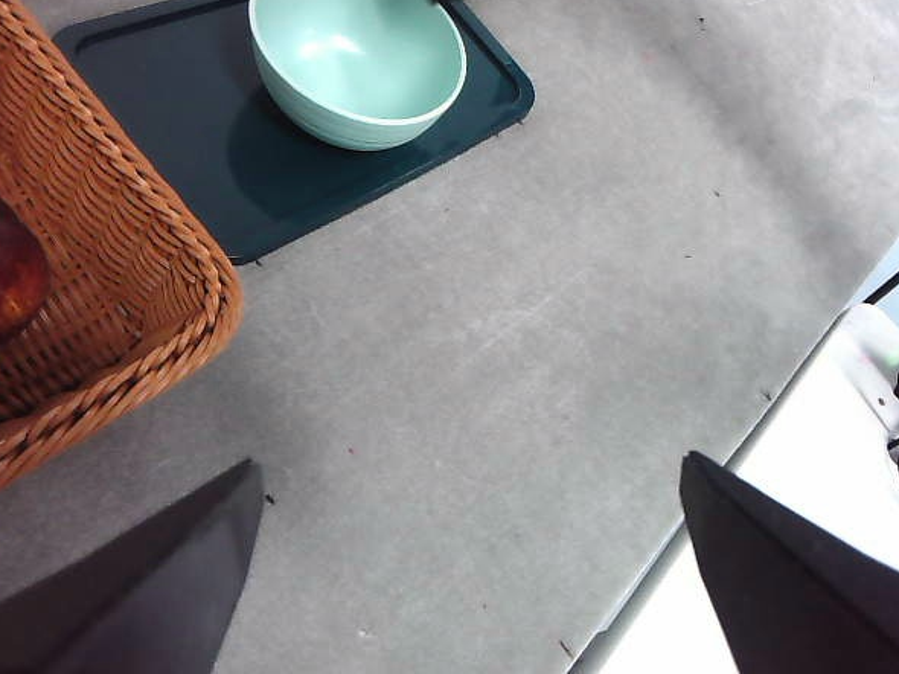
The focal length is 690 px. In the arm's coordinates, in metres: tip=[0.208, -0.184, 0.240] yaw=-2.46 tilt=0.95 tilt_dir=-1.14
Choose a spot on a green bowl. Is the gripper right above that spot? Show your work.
Green bowl: pixel (360, 55)
Going straight down, the gripper lands at: (317, 630)
Error right in the picture ≈ -0.014 m (measured in the arm's xy plane; from this camera angle, the point appears right of the landing spot)
Error up in the picture ≈ 0.331 m
Picture right, in the arm's axes = (cos(yaw), sin(yaw)) = (cos(-2.46), sin(-2.46)) = (-0.777, -0.630)
Picture up, in the arm's axes = (-sin(yaw), cos(yaw)) = (0.630, -0.777)
Move = error right × picture right + error up × picture up = -0.014 × (-0.777, -0.630) + 0.331 × (0.630, -0.777) = (0.219, -0.248) m
Goal = tip + move = (0.208, -0.184) + (0.219, -0.248) = (0.427, -0.432) m
Length of the move = √(0.219² + (-0.248)²) = 0.331 m
Lined up (within 0.02 m)? 0.331 ≥ 0.02, so no
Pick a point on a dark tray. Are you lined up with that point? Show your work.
Dark tray: pixel (169, 67)
Going straight down, the gripper lands at: (317, 630)
Error right in the picture ≈ -0.118 m
Error up in the picture ≈ 0.284 m
Picture right, in the arm's axes = (cos(yaw), sin(yaw)) = (cos(-2.46), sin(-2.46)) = (-0.777, -0.630)
Picture up, in the arm's axes = (-sin(yaw), cos(yaw)) = (0.630, -0.777)
Move = error right × picture right + error up × picture up = -0.118 × (-0.777, -0.630) + 0.284 × (0.630, -0.777) = (0.271, -0.146) m
Goal = tip + move = (0.208, -0.184) + (0.271, -0.146) = (0.479, -0.330) m
Length of the move = √(0.271² + (-0.146)²) = 0.308 m
Lined up (within 0.02 m)? 0.308 ≥ 0.02, so no
